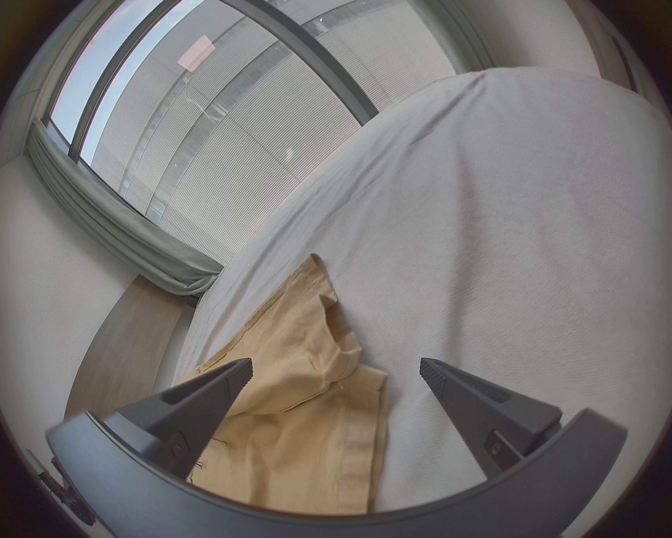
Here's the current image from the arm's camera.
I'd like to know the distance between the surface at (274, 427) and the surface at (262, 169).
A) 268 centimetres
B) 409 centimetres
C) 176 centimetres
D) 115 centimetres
D
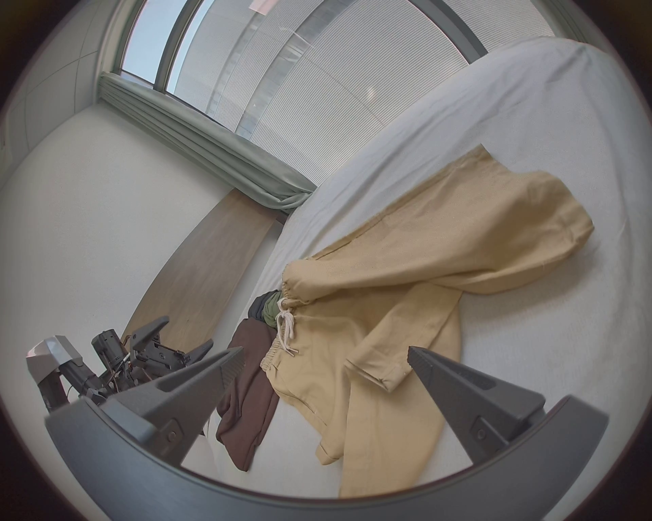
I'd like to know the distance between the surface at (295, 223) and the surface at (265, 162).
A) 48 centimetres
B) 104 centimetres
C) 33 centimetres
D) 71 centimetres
A
